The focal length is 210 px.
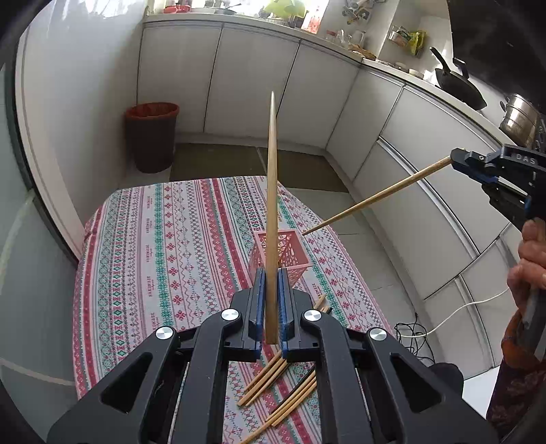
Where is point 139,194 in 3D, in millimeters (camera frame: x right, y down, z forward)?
(-326, -70, 435)

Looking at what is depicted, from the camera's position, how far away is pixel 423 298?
0.65m

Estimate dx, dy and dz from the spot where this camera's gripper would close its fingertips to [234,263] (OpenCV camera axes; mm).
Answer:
(-73, 42, 265)

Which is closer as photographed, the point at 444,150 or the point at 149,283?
the point at 149,283

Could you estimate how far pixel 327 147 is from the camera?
1.31 meters

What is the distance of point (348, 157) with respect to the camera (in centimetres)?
111.5

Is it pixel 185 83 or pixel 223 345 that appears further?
pixel 185 83

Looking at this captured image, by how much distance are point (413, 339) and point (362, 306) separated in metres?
0.51

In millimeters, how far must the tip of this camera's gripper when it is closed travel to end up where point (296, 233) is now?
223

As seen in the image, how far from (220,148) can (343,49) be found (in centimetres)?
92.2

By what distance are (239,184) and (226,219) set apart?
0.12 meters

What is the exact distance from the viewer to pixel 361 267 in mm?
816

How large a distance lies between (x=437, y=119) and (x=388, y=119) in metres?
0.28

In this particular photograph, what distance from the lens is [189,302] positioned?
1.039 ft

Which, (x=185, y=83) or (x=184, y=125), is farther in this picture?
(x=184, y=125)

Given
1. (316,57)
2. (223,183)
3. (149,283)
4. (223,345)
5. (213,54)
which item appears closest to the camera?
(223,345)

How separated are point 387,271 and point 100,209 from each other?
3.505 feet

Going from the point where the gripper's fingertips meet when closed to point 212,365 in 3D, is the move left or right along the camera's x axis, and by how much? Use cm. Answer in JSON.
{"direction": "left", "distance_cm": 1.7}

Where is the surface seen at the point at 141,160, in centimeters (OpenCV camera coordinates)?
(-61.6, -29.6, 81.2)

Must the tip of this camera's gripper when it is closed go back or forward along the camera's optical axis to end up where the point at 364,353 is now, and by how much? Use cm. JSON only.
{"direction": "back", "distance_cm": 7.1}

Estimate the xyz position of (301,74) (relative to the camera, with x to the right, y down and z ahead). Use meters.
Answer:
(0.150, -0.795, 0.911)

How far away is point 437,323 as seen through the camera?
22.15 inches

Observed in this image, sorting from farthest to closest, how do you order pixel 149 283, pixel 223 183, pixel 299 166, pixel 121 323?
1. pixel 299 166
2. pixel 223 183
3. pixel 149 283
4. pixel 121 323

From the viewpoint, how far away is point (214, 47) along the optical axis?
0.71 meters

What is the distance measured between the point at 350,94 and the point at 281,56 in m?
0.48

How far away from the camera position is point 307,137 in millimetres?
1251

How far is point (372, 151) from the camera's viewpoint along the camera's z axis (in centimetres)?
93.4
